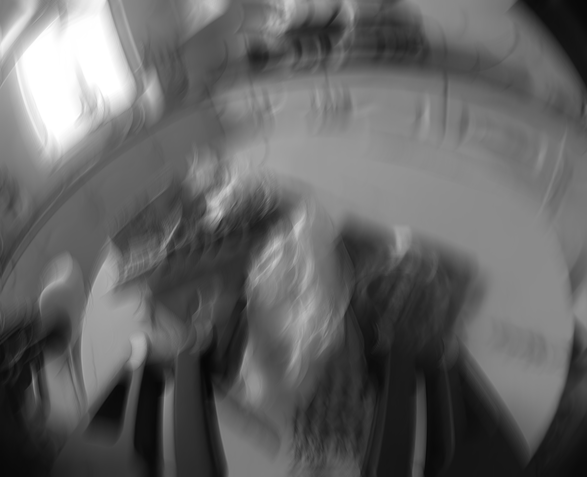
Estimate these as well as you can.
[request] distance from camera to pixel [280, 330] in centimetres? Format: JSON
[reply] {"answer_cm": 10.5}
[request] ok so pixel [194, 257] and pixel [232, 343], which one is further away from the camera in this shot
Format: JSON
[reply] {"answer": "pixel [194, 257]"}
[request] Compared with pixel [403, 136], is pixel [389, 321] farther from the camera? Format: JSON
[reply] {"answer": false}
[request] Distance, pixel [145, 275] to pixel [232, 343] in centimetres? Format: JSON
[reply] {"answer_cm": 9.3}
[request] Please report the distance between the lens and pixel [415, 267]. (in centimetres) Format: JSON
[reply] {"answer_cm": 14.3}
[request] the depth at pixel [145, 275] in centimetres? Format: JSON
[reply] {"answer_cm": 13.0}
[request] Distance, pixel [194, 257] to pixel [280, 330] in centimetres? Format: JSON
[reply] {"answer_cm": 7.6}
